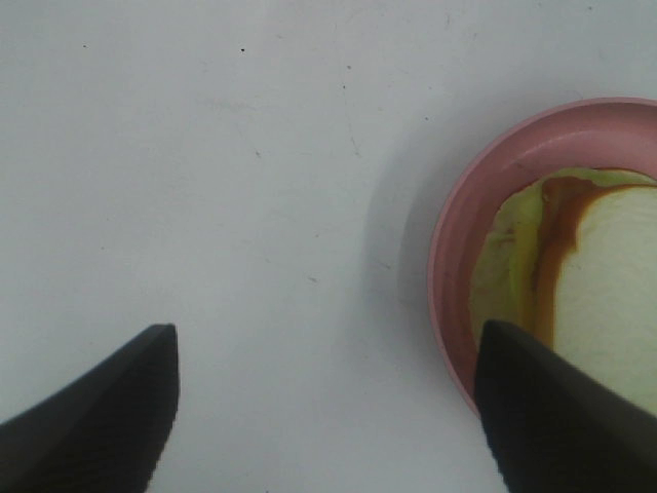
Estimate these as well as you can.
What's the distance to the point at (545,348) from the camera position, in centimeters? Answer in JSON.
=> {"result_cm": 10.3}
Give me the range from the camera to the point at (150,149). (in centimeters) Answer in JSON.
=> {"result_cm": 30.5}
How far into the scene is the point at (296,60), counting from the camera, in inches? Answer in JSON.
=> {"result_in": 12.3}
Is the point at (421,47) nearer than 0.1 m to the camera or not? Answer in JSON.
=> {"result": false}
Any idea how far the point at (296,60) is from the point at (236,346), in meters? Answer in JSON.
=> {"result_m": 0.174}
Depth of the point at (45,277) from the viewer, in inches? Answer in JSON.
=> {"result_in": 11.7}
